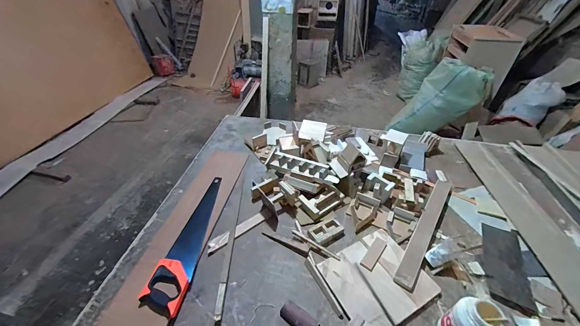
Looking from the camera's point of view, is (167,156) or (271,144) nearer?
(271,144)

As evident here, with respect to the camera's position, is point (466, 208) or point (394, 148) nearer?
point (466, 208)

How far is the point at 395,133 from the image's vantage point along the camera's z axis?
115.4cm

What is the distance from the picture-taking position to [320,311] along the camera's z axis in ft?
2.265

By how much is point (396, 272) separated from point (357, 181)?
0.385 metres

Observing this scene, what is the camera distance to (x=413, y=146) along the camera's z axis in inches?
48.15

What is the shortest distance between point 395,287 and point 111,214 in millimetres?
2192

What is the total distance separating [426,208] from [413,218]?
89 millimetres

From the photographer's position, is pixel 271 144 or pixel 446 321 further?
pixel 271 144

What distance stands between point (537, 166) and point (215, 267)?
1.488 metres

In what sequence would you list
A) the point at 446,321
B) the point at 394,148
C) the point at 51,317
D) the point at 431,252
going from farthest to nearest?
the point at 51,317 → the point at 394,148 → the point at 431,252 → the point at 446,321

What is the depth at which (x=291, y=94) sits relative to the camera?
197.5 cm

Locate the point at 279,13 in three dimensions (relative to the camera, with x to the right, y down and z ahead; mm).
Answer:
(-67, -969, 1630)

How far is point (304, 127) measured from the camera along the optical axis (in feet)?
3.871

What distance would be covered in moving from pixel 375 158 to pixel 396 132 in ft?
0.522

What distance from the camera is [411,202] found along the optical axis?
94.3cm

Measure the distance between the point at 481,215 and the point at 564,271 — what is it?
294 mm

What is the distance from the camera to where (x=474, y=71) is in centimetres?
229.5

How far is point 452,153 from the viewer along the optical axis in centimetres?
126.8

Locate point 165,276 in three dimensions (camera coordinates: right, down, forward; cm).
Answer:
(-36.9, 33.6, 74.1)

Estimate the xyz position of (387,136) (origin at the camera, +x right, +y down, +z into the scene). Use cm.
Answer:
(45.1, -12.2, 116.2)

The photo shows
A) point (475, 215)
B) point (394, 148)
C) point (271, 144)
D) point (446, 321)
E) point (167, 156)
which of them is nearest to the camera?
point (446, 321)

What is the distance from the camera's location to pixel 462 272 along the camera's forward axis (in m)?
0.782
